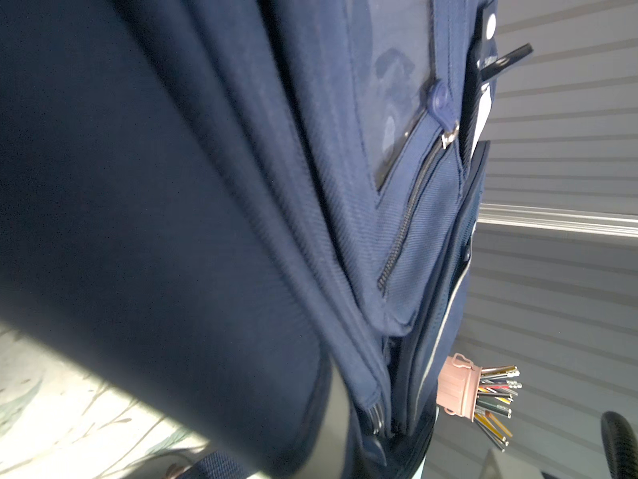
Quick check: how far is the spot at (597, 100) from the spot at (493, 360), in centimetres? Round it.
Just about 52 centimetres.

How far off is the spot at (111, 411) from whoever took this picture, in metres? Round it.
Roughly 0.12 metres from the viewpoint.

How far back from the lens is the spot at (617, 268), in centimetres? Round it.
60 centimetres from the camera.

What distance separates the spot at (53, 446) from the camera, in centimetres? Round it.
I'd estimate 10 centimetres.

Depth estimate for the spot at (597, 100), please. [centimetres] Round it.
Approximately 43 centimetres.

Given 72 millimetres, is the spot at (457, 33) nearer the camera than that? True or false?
false

